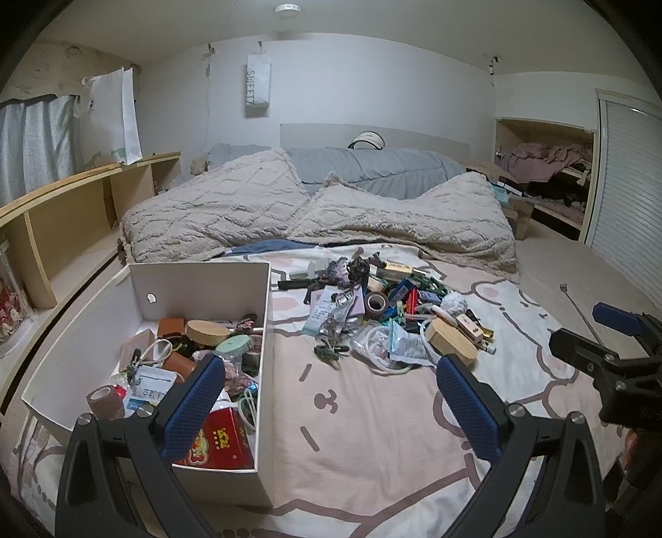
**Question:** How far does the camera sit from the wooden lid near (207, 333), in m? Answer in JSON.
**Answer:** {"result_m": 0.304}

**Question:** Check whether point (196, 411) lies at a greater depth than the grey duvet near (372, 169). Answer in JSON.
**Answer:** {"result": false}

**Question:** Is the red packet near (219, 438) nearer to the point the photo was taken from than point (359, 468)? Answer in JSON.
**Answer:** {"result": true}

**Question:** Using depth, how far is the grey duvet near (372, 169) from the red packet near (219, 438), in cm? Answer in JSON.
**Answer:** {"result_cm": 99.0}

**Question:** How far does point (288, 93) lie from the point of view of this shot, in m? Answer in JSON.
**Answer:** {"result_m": 0.961}

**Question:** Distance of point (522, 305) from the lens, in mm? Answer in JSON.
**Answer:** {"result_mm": 420}

